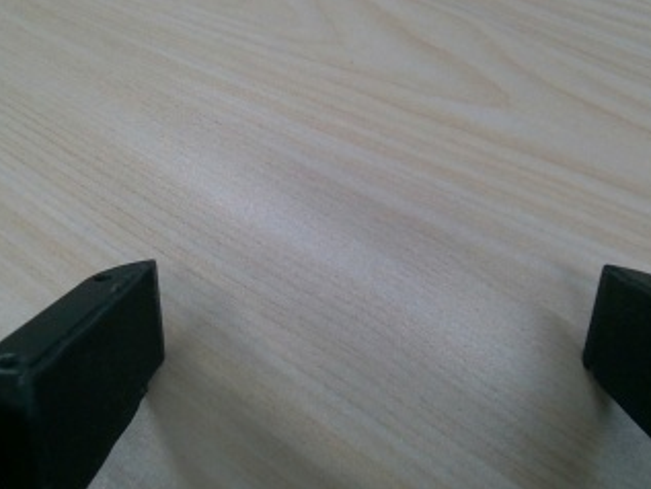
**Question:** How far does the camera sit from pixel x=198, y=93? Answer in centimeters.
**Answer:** Around 13.5 centimeters.

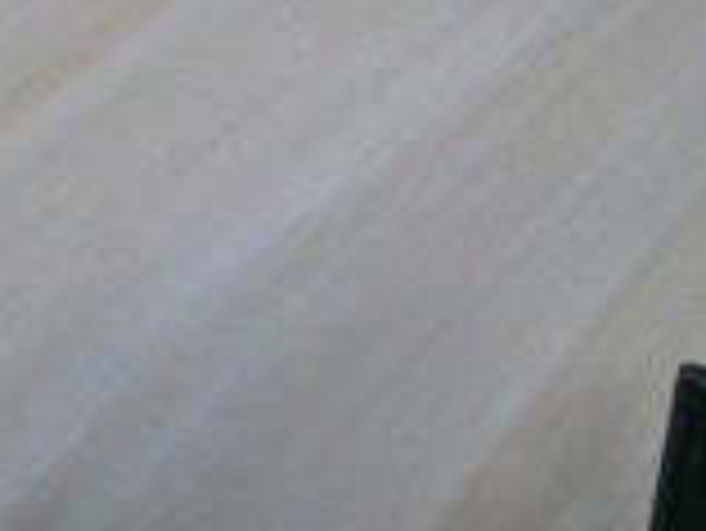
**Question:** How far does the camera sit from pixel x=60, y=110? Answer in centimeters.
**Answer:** Around 14.4 centimeters.

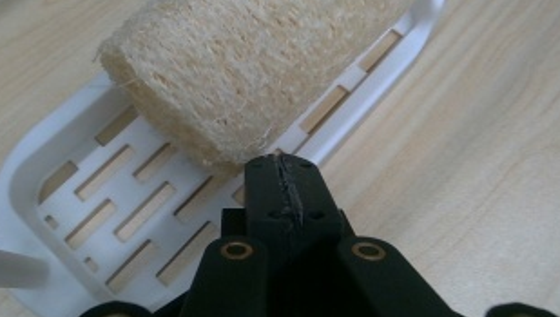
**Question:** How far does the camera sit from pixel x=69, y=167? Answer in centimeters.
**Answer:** Around 11.6 centimeters.

